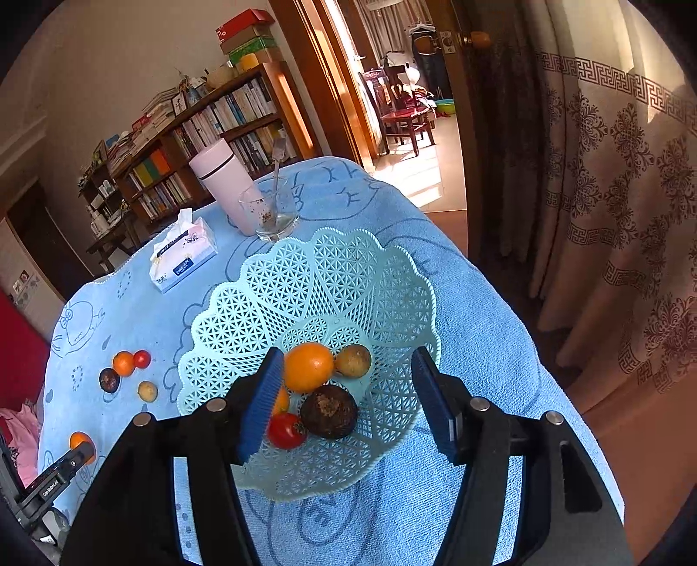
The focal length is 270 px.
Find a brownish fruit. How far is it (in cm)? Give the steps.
Position in the image: (353, 360)
Edges: (352, 344), (352, 378)
Span in the image = 378 - 344 = 34 px
Real span ~ 2.6 cm
Depth = focal length * real span / span in the image = 270 * 2.6 / 34 = 20.6 cm
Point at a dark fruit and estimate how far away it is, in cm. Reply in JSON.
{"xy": [329, 412], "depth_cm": 16.3}
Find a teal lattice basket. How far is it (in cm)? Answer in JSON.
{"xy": [349, 279], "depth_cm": 23.8}
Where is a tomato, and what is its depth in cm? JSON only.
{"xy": [285, 431], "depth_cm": 15.9}
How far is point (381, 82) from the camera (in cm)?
218.5
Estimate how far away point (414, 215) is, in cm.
27.6
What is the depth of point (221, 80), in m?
0.90
